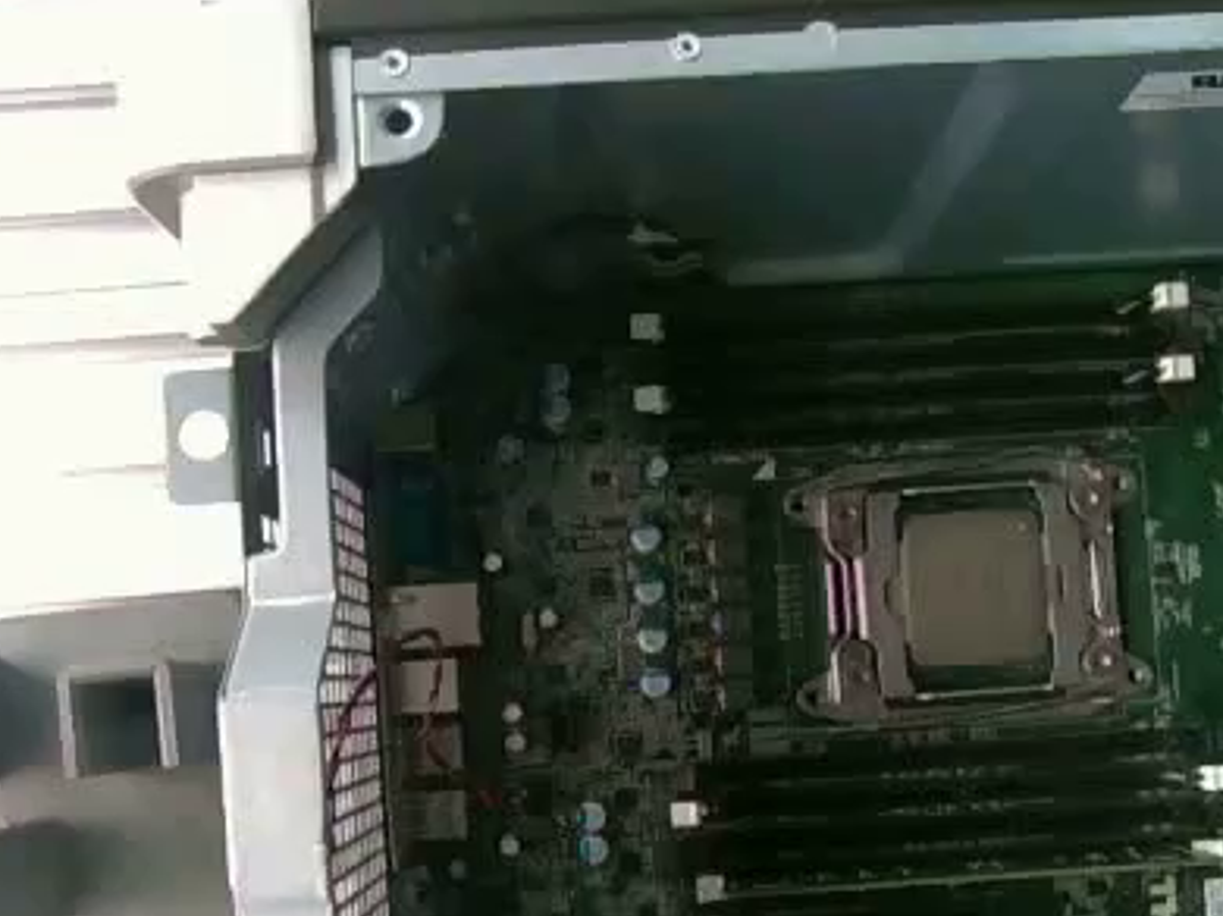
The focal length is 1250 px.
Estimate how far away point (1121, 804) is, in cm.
35.5
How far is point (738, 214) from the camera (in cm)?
31.0
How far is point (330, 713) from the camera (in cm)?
21.8
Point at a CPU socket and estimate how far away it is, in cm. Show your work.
Location: (967, 566)
Edge pixels: (830, 599), (1114, 575)
Apparent size = √((1114 − 830)² + (599 − 575)²) = 285 px
Physical size ≈ 8.2 cm
Depth = focal length × physical size ÷ apparent size = 1250 × 8.2 ÷ 285 = 36.0 cm
